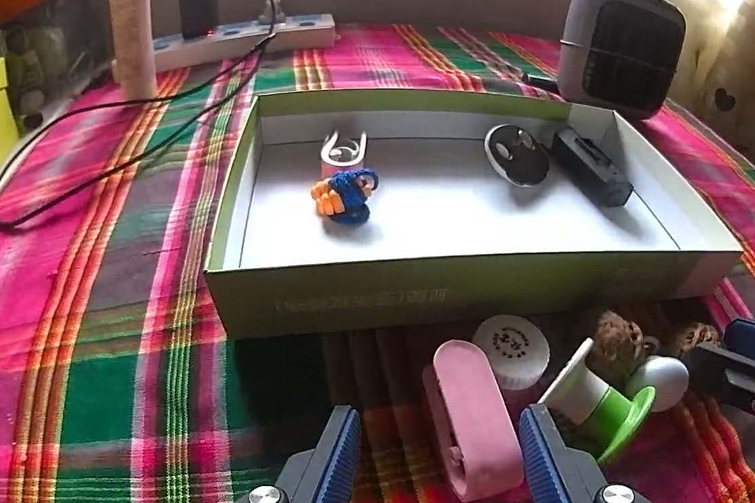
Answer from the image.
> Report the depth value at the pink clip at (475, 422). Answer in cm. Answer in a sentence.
In this image, the depth of the pink clip at (475, 422) is roughly 11 cm.
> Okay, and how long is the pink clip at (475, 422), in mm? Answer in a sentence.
Measured along its longest side, the pink clip at (475, 422) is about 48 mm.
